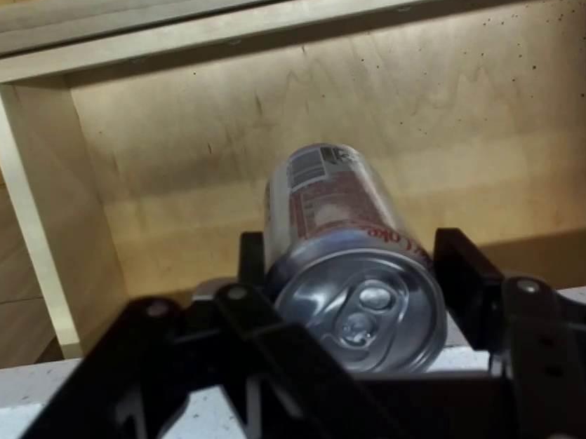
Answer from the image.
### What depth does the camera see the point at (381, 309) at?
155 millimeters.

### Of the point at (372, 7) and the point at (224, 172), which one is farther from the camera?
The point at (224, 172).

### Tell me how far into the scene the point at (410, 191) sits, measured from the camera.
368 millimeters.

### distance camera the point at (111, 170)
362 millimeters.

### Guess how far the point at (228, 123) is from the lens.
353 millimeters.

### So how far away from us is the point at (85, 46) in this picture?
238 millimeters.

